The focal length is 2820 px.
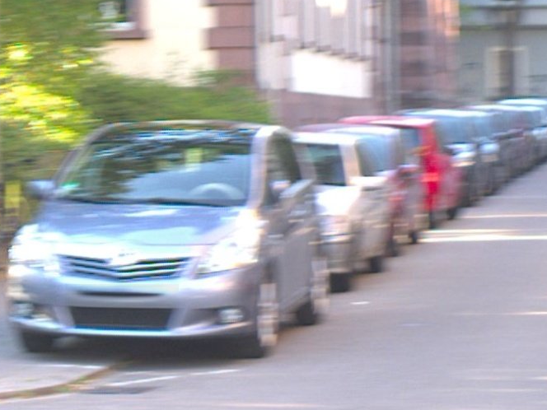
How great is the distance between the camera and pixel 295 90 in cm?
4871

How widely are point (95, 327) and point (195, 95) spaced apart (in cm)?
2685

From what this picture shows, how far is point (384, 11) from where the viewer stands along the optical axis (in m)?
71.4

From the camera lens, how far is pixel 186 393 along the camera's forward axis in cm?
1821

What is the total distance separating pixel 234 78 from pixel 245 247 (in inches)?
1122

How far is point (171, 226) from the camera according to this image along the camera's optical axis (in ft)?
63.6

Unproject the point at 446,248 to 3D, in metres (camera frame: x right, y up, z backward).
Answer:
(2.08, -0.51, -34.20)

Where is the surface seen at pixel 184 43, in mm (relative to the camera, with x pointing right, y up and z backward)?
(-1670, 3002, -52781)

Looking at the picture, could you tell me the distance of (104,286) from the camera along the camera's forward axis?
1916 cm

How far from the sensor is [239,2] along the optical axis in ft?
172

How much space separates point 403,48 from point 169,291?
57491 mm

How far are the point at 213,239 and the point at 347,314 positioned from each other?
13.2ft

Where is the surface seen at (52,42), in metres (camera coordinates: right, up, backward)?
(-2.69, 1.98, -34.33)

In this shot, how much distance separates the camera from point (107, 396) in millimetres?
18067

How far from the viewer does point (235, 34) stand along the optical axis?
52.6 meters

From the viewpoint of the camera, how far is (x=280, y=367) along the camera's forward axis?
19.7 metres
